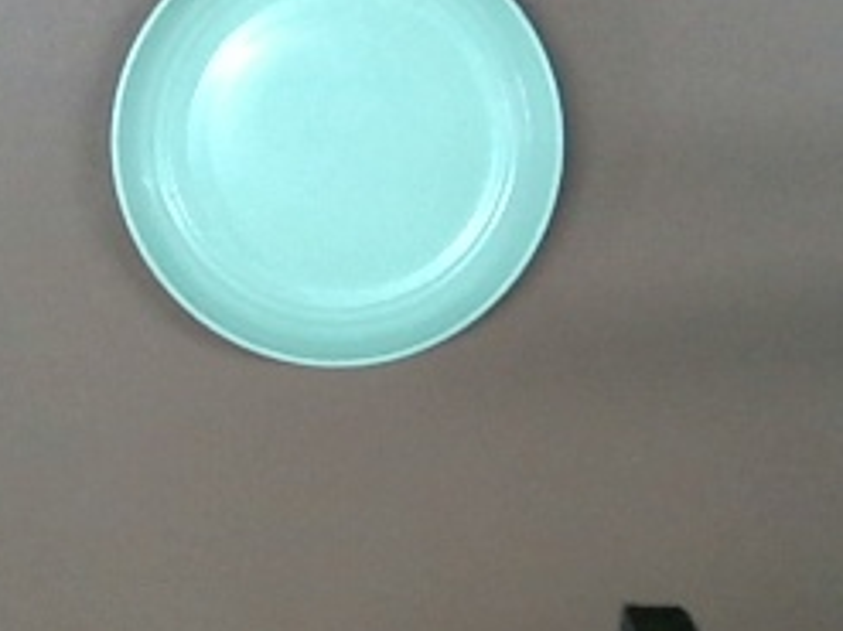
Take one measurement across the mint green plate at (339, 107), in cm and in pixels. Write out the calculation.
True size ≈ 19.9 cm
Edges: (114, 143), (561, 143)
Apparent size = 561 − 114 = 447 px
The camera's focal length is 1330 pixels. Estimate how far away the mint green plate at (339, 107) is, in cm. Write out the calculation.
Depth = focal length × true size ÷ apparent size = 1330 × 19.9 ÷ 447 = 59.2 cm
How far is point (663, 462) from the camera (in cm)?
62.5
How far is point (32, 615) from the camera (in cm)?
63.4
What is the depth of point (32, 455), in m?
0.63
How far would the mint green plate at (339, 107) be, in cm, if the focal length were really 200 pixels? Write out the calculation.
Depth = focal length × true size ÷ apparent size = 200 × 19.9 ÷ 447 = 8.9 cm
